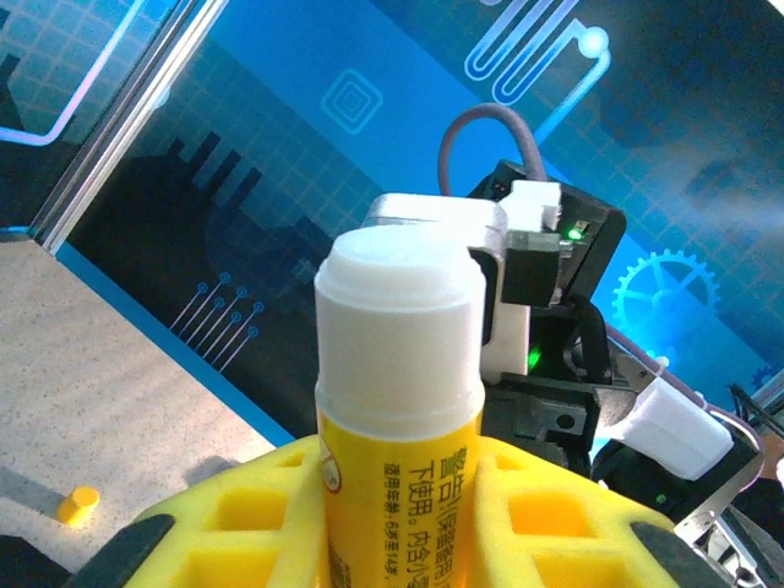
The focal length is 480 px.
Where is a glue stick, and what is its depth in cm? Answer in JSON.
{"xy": [398, 287], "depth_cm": 5.7}
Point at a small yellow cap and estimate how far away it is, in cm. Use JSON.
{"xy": [77, 507], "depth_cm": 43.6}
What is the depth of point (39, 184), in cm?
71.9
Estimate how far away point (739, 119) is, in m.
0.656
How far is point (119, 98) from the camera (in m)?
0.713
